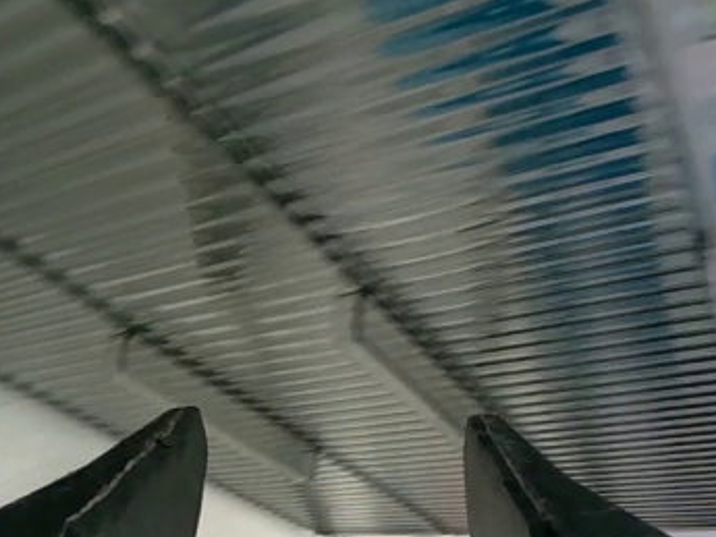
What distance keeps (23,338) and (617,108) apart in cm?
12.7

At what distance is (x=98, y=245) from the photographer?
133 millimetres

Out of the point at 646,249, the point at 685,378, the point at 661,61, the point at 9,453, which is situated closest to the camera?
the point at 661,61

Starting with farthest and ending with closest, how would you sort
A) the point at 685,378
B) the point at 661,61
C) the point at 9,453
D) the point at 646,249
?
the point at 9,453, the point at 685,378, the point at 646,249, the point at 661,61

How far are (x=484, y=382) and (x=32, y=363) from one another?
9.9cm

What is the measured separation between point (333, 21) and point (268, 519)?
21.1 centimetres

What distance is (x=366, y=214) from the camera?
0.116m

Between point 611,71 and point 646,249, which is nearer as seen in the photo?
point 611,71

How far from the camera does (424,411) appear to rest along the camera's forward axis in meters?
0.159

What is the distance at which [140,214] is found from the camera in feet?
0.406

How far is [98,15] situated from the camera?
3.64 inches

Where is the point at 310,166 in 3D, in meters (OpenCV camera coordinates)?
(-0.006, -0.013, 0.109)

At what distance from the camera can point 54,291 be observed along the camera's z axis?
14.8 cm

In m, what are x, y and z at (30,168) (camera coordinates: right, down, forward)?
(-0.047, -0.014, 0.118)

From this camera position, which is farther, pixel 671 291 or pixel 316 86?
pixel 671 291

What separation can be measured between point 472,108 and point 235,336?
7.5 cm

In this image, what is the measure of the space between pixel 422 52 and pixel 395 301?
0.054m

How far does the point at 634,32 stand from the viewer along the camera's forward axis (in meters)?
0.085

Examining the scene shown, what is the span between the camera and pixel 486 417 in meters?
0.138

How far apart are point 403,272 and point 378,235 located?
1.0 centimetres

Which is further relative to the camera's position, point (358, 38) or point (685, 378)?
point (685, 378)

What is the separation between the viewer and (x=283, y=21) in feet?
0.297

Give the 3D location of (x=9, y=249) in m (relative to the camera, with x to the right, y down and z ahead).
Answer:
(-0.059, -0.003, 0.137)
